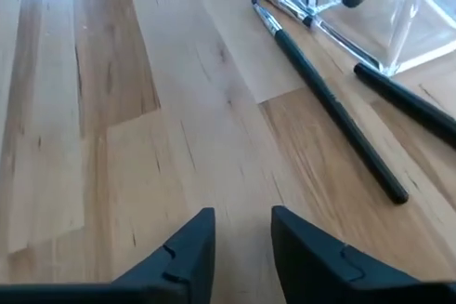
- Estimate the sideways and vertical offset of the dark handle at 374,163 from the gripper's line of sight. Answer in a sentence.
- Shift 50 millimetres to the right and 16 millimetres up.
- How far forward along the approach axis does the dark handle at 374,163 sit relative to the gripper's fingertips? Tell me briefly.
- 15 millimetres or so.
